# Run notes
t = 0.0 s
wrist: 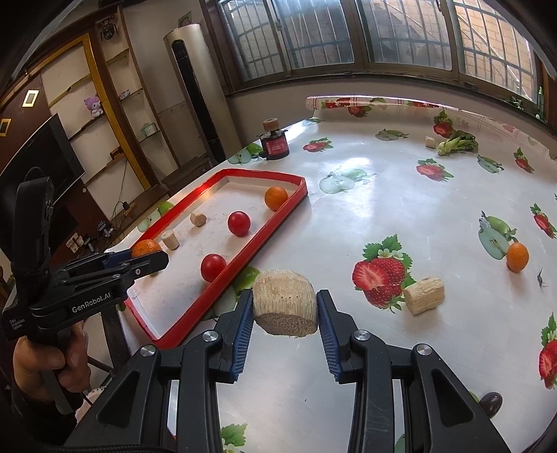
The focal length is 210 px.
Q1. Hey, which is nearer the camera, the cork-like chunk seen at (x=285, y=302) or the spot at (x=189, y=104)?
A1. The cork-like chunk seen at (x=285, y=302) is in front.

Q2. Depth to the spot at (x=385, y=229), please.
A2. That's 9.7 inches.

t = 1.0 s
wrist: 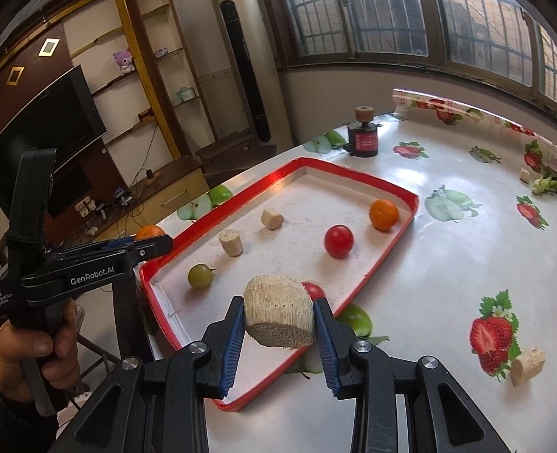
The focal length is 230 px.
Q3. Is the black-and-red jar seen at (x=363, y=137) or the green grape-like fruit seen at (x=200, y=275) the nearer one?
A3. The green grape-like fruit is nearer.

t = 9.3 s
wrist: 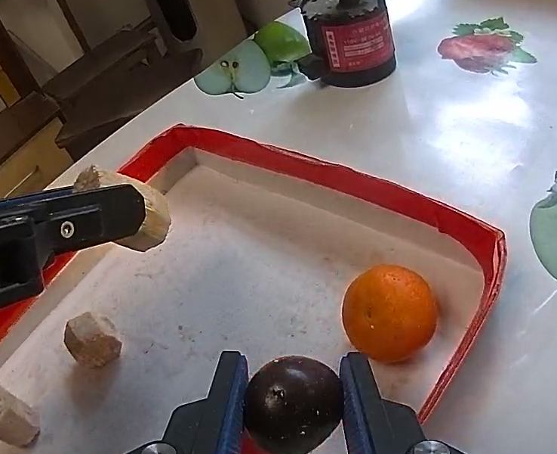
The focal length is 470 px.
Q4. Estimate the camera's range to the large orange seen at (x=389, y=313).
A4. Its depth is about 6.0 inches.

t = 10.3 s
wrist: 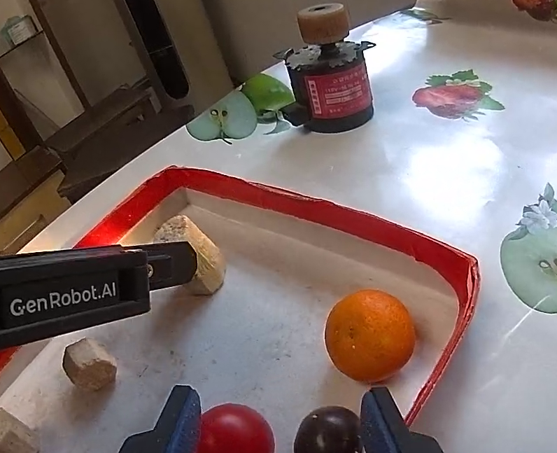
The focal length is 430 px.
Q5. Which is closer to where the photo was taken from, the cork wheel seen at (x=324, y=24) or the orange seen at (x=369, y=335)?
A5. That would be the orange.

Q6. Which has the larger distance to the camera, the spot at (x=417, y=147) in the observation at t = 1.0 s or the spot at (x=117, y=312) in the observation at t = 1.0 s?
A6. The spot at (x=417, y=147) in the observation at t = 1.0 s.

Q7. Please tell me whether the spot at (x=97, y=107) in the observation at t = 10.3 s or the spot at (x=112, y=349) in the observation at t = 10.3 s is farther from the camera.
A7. The spot at (x=97, y=107) in the observation at t = 10.3 s is further away.

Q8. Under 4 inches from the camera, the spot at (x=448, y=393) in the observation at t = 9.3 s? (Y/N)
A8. N

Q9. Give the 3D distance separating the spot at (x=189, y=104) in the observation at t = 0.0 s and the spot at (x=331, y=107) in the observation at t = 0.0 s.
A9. Best guess: 67.2 inches.

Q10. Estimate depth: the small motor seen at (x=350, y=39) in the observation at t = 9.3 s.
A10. The camera is 11.1 inches from the small motor seen at (x=350, y=39) in the observation at t = 9.3 s.

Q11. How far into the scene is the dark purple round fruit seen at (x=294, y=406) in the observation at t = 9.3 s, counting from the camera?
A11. Depth: 4.1 inches.

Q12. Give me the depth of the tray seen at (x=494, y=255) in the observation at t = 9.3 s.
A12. Approximately 6.1 inches.

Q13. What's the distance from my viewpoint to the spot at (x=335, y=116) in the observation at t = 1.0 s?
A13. The camera is 67.0 inches from the spot at (x=335, y=116) in the observation at t = 1.0 s.

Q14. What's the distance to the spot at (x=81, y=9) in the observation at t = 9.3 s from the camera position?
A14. I'd estimate 69.9 inches.

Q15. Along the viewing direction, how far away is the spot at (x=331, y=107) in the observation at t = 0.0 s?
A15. 20.4 inches, roughly.

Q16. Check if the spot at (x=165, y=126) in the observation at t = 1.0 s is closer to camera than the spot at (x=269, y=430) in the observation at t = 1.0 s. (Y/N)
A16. N

